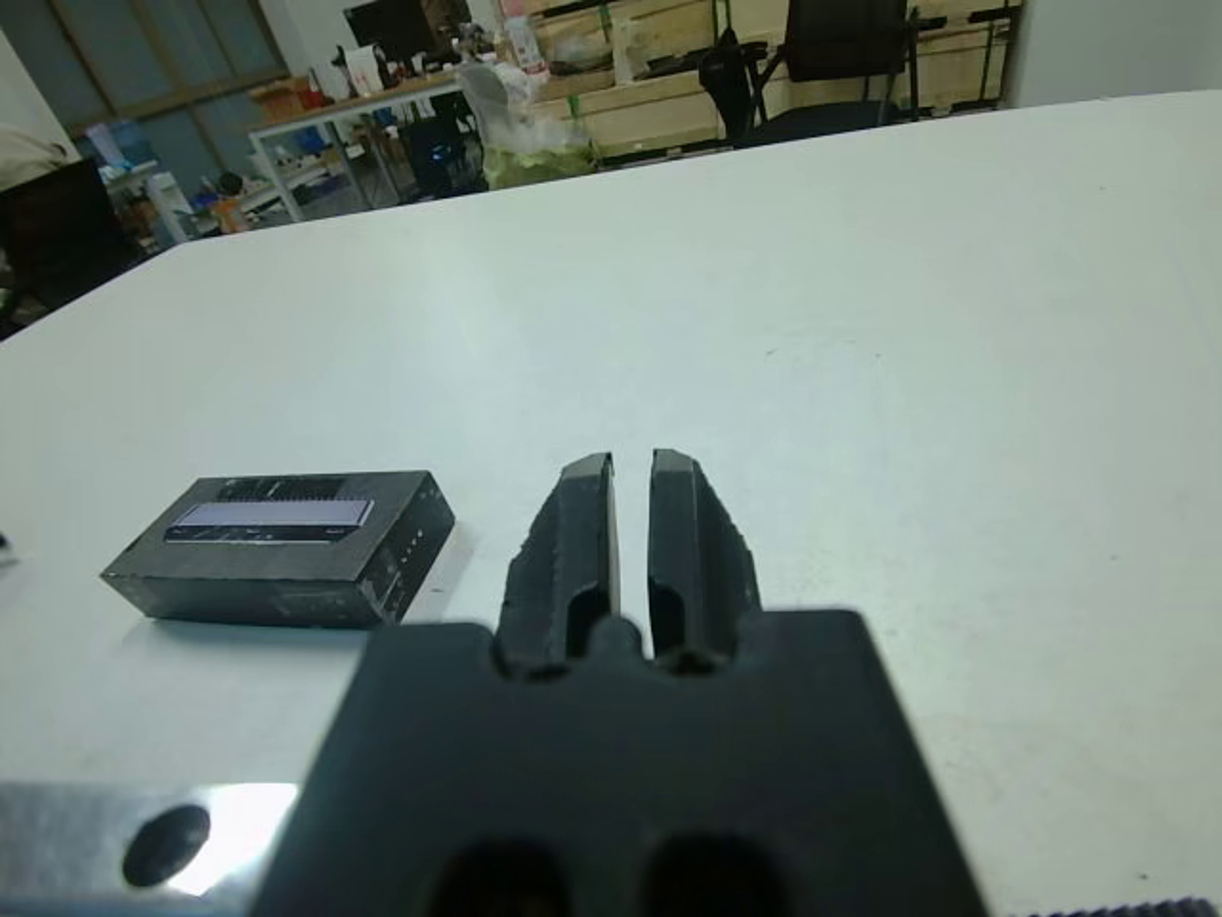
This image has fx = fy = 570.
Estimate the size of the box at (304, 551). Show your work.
Physical span ≈ 12.4 cm
Endpoints: (114, 558), (441, 547)
Span in pixels = √((441 − 114)² + (558 − 547)²) = 327 px
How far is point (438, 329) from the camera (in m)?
0.380
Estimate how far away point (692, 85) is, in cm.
221.2
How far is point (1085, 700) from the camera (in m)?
0.134
